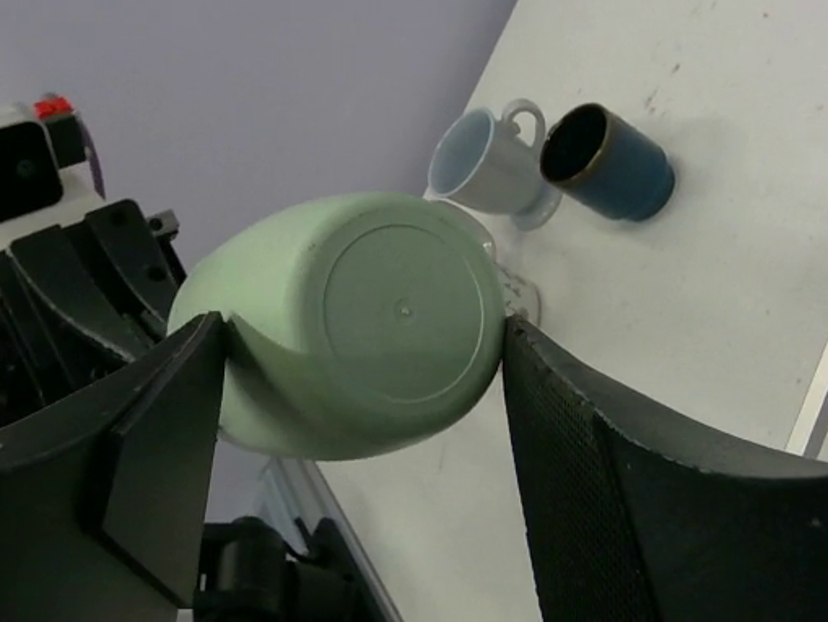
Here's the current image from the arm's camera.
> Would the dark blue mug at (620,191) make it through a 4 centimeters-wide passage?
No
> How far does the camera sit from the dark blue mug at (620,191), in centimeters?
44.1 centimeters
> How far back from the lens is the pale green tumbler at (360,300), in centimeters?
13.0 centimeters
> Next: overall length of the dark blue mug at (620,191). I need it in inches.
3.8 inches
